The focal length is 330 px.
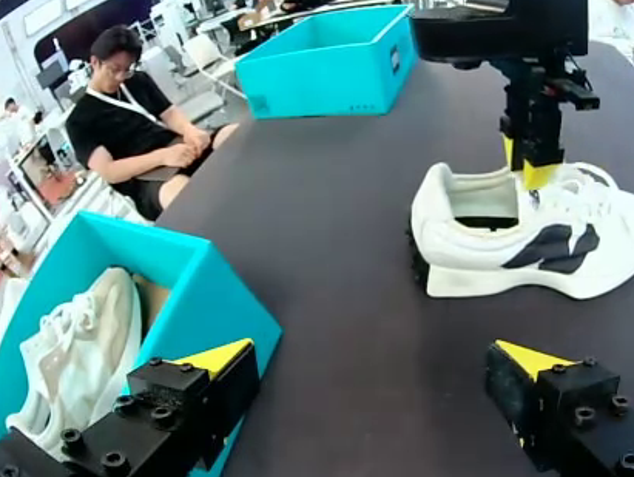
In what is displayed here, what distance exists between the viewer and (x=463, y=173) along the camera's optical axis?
398 mm

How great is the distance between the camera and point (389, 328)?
0.297m

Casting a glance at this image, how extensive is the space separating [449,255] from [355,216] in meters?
0.163

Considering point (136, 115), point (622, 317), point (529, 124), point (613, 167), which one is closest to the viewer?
point (529, 124)

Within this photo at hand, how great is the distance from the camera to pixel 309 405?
0.887ft

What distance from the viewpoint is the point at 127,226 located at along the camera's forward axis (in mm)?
296

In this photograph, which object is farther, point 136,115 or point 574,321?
point 136,115

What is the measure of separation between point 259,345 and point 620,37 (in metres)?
1.712

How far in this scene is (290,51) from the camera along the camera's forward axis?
2.402 ft

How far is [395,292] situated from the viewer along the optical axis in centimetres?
31.9

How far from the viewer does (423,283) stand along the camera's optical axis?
1.034 feet

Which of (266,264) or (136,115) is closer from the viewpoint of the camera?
(266,264)

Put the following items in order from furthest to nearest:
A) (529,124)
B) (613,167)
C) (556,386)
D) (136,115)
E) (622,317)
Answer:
(136,115) → (613,167) → (622,317) → (529,124) → (556,386)

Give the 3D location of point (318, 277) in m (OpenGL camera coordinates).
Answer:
(0.001, -0.043, -0.360)

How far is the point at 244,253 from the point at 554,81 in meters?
0.380

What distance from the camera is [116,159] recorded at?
111.4 centimetres

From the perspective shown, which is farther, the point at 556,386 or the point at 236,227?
the point at 236,227

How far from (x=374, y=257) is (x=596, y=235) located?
0.232 meters

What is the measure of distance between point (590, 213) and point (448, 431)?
22.2cm

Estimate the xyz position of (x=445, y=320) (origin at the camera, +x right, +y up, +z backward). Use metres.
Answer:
(0.118, -0.078, -0.283)

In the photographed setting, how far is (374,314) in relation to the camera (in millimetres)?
311

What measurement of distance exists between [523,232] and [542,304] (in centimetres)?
9.2

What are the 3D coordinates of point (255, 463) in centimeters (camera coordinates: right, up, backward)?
(-6.6, -20.4, -24.4)
